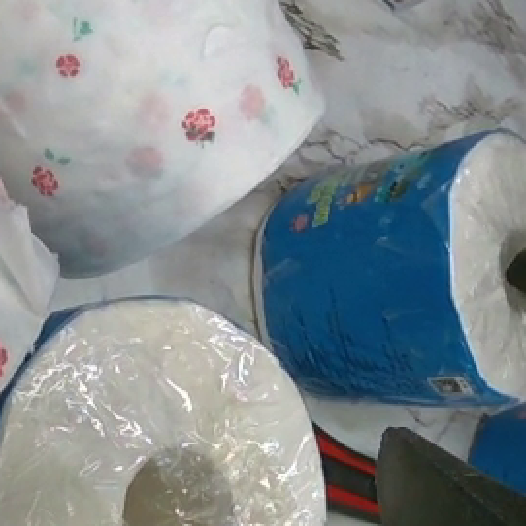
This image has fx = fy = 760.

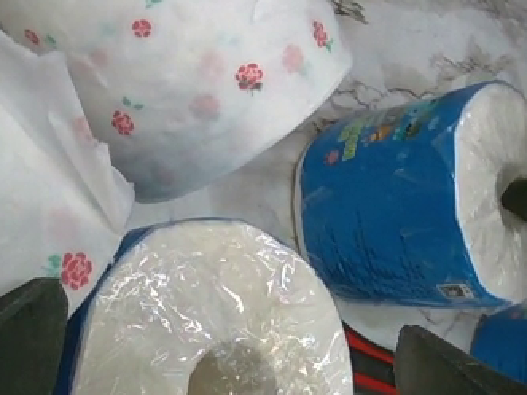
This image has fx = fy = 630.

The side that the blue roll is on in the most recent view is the right.
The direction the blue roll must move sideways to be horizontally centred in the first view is left.
